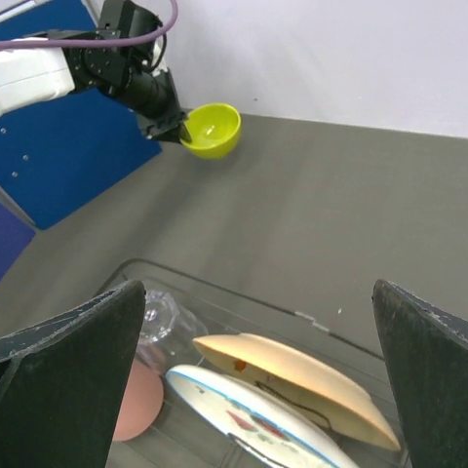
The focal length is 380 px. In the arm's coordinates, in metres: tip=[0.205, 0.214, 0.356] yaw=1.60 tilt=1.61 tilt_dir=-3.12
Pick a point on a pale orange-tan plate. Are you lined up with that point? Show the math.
Pale orange-tan plate: at (286, 372)
Where the gripper would land if lowered vertically: (302, 414)
Error right in the picture ≈ -0.009 m
Error up in the picture ≈ 0.025 m
Picture right, in the arm's axes = (cos(yaw), sin(yaw)) = (cos(1.60), sin(1.60)) = (-0.029, 1.000)
Picture up, in the arm's axes = (-sin(yaw), cos(yaw)) = (-1.000, -0.029)
Move = error right × picture right + error up × picture up = -0.009 × (-0.029, 1.000) + 0.025 × (-1.000, -0.029) = (-0.025, -0.010) m
Target = tip + move = (0.205, 0.214) + (-0.025, -0.010) = (0.180, 0.204) m
Distance to move = √((-0.025)² + (-0.010)²) = 0.027 m
Lined up (within 0.02 m)? 0.027 ≥ 0.02, so no
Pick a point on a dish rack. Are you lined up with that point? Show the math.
Dish rack: at (180, 439)
Where the gripper would land if lowered vertically: (302, 414)
Error right in the picture ≈ -0.163 m
Error up in the picture ≈ 0.040 m (measured parallel to the ground, though from here the point appears below the landing spot)
Picture right, in the arm's axes = (cos(yaw), sin(yaw)) = (cos(1.60), sin(1.60)) = (-0.029, 1.000)
Picture up, in the arm's axes = (-sin(yaw), cos(yaw)) = (-1.000, -0.029)
Move = error right × picture right + error up × picture up = -0.163 × (-0.029, 1.000) + 0.040 × (-1.000, -0.029) = (-0.035, -0.164) m
Target = tip + move = (0.205, 0.214) + (-0.035, -0.164) = (0.170, 0.050) m
Distance to move = √((-0.035)² + (-0.164)²) = 0.168 m
Lined up (within 0.02 m)? 0.168 ≥ 0.02, so no
